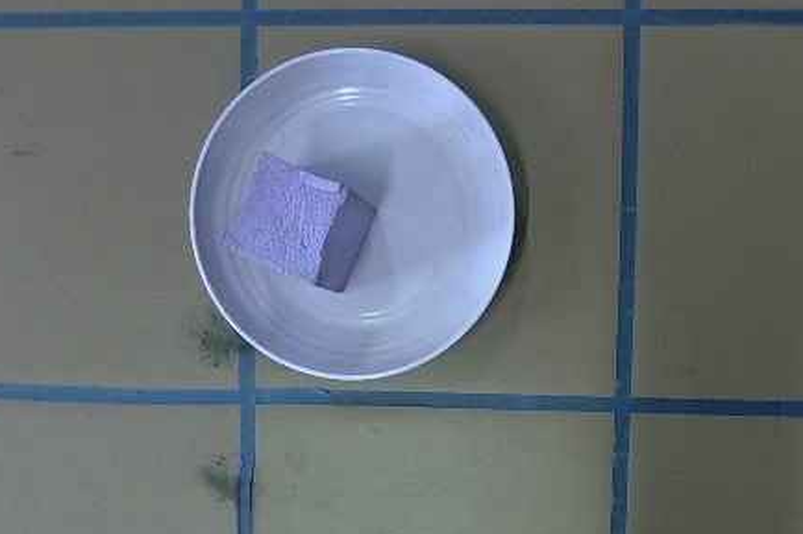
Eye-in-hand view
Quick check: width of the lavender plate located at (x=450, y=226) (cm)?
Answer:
The lavender plate located at (x=450, y=226): about 19.8 cm.
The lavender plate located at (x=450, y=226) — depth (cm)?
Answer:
Roughly 53.3 cm from the viewpoint.
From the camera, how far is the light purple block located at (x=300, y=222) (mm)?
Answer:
Maybe 477 mm.
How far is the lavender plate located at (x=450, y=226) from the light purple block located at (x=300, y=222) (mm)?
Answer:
About 97 mm.
